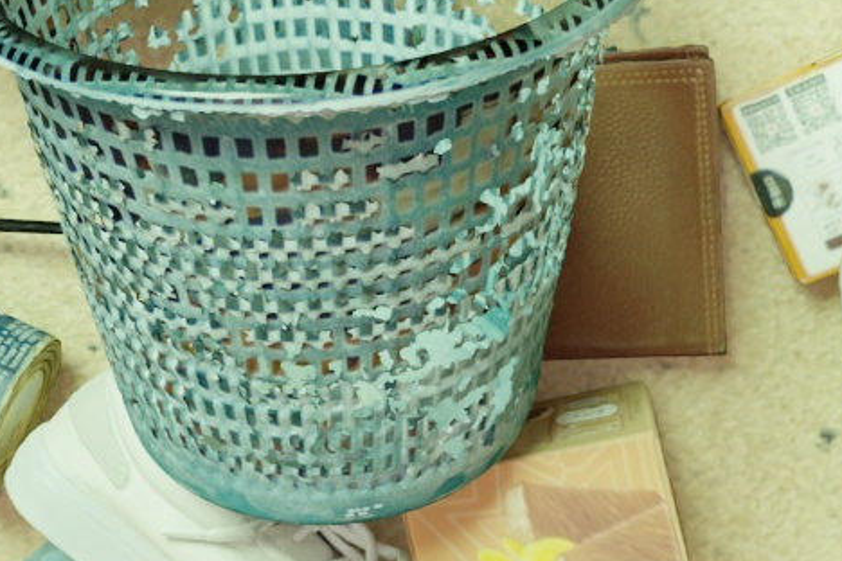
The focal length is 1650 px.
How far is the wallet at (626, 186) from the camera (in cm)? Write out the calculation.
Edge pixels: (634, 50), (634, 357)
True span: about 11.9 cm
Span in the image = 357 - 50 = 307 px
Depth = focal length * true span / span in the image = 1650 * 11.9 / 307 = 64.0 cm
